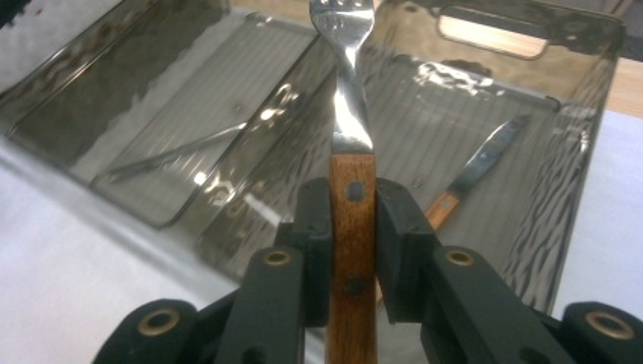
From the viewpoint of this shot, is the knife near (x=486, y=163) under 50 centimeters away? yes
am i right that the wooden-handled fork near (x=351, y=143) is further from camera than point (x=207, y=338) yes
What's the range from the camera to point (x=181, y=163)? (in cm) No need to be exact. Around 29 centimeters.
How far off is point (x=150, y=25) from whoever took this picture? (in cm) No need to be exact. Depth: 30 centimeters.
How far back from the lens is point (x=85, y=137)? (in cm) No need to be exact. Looks like 29 centimeters.
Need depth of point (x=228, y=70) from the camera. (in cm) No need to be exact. I'd say 34 centimeters.
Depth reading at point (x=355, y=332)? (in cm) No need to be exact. Its depth is about 9 centimeters.
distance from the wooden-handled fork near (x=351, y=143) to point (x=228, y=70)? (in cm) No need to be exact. Around 28 centimeters, point to point.
